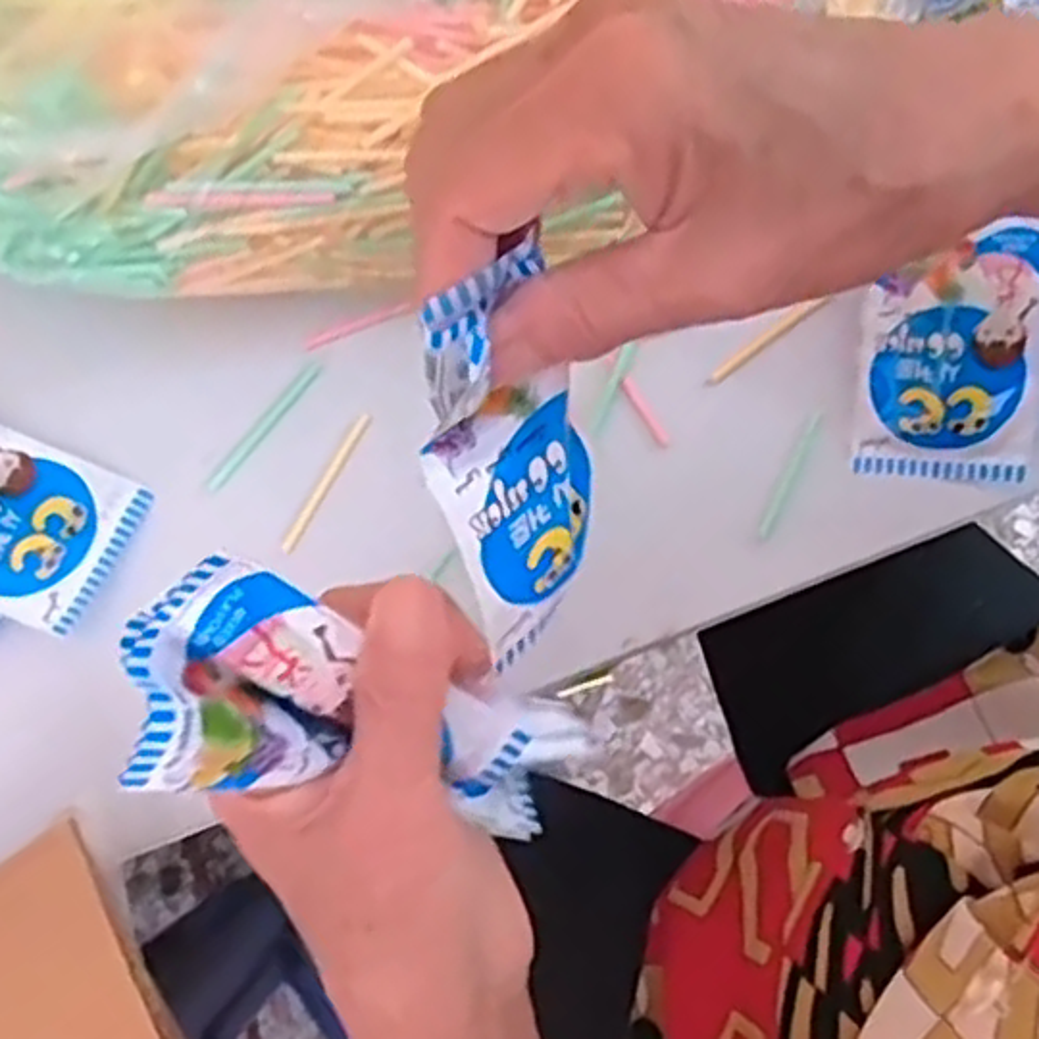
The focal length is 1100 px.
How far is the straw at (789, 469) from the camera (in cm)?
42.5
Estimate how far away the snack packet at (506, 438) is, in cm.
25.8
